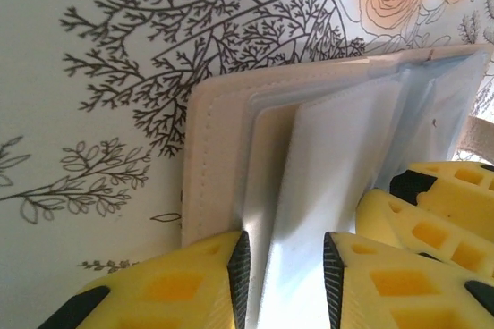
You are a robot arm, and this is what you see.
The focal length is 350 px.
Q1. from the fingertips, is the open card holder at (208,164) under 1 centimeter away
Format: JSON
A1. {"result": false}

